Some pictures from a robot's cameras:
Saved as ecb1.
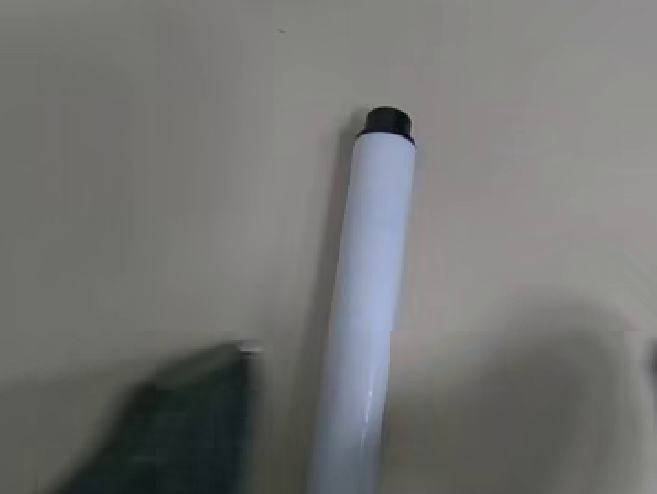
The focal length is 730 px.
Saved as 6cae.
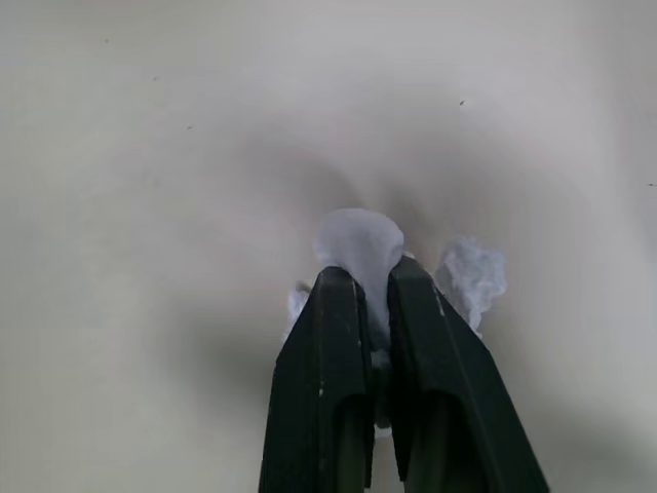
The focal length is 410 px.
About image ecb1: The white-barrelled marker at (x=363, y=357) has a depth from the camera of 10.3 cm.
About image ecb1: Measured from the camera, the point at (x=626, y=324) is 11.4 cm away.
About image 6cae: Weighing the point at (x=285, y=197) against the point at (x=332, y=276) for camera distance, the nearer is the point at (x=332, y=276).
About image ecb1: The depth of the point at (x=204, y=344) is 11.1 cm.
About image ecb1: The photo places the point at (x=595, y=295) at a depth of 11.6 cm.
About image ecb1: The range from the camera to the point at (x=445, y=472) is 10.4 cm.
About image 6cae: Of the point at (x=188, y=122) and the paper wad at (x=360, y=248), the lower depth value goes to the paper wad at (x=360, y=248).
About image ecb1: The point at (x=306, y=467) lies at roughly 10.5 cm from the camera.
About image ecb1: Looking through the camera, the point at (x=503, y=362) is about 11.1 cm away.
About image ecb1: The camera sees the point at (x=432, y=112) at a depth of 12.8 cm.
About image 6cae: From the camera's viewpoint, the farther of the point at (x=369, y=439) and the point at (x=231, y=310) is the point at (x=231, y=310).
